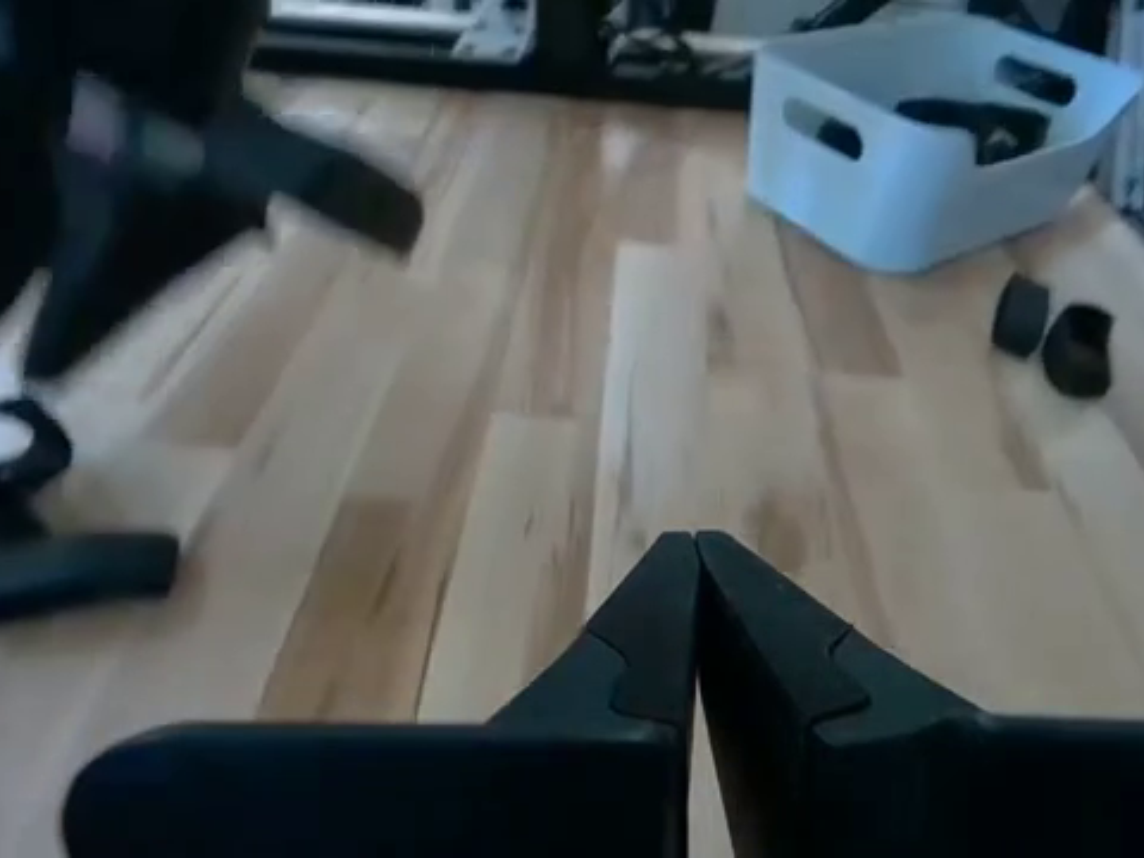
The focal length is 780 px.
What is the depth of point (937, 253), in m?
0.406
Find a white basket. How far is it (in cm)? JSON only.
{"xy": [902, 203], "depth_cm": 37.7}
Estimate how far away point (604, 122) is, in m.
0.533
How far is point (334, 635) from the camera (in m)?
0.229
